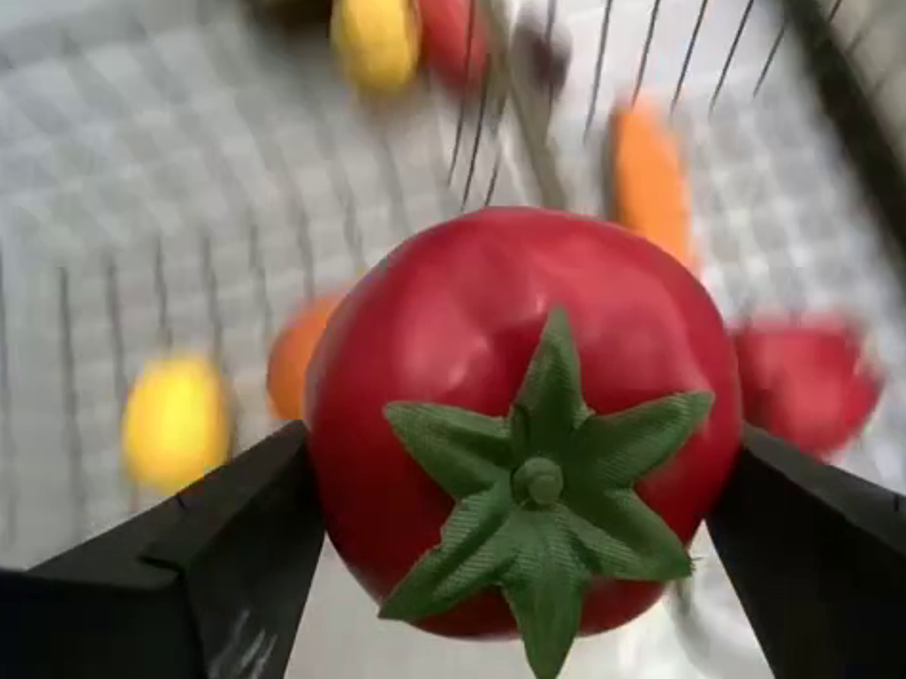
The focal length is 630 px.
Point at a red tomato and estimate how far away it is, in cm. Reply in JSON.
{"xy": [433, 332], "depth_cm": 8.8}
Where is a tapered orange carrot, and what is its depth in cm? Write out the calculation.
Location: (649, 174)
Endpoints: (612, 192), (686, 183)
Apparent size = sqrt((686 - 612)^2 + (192 - 183)^2) = 75 px
Physical size: about 3.7 cm
Distance = focal length * physical size / apparent size = 630 * 3.7 / 75 = 31.1 cm
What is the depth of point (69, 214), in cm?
37.2
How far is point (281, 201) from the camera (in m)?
0.366
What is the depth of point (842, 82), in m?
0.351
